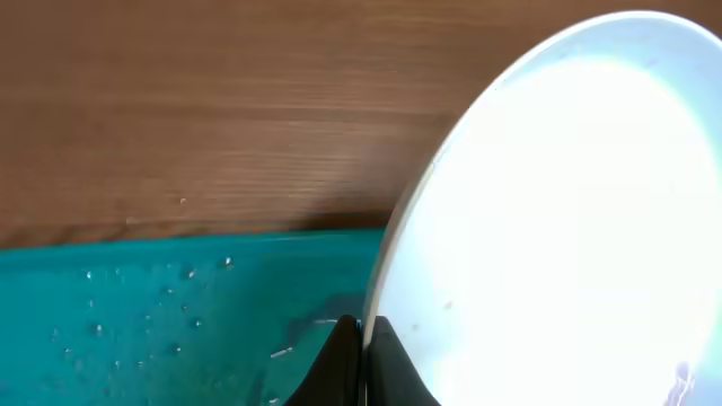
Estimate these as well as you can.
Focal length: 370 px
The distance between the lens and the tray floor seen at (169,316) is 24.9 cm.
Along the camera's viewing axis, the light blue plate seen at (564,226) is 12.5 cm out.
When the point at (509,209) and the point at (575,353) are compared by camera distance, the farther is the point at (575,353).
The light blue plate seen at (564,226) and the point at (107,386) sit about 28.3 cm from each other.
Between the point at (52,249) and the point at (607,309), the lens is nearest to the point at (607,309).
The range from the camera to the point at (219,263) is 25.9 cm.
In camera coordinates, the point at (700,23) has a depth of 39.1 cm.
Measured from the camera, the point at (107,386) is 23.6 cm away.
